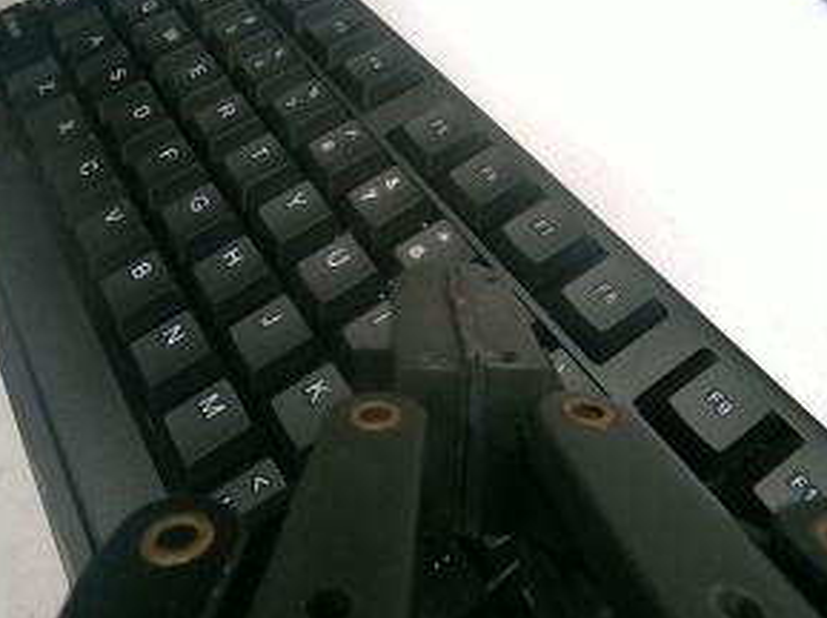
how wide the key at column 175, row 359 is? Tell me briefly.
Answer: Close to 1.4 cm.
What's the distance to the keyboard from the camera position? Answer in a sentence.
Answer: It's about 15.6 cm away.
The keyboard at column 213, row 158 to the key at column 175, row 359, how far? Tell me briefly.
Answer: Around 5.5 cm, point to point.
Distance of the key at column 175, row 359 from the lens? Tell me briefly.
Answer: Close to 12.7 cm.
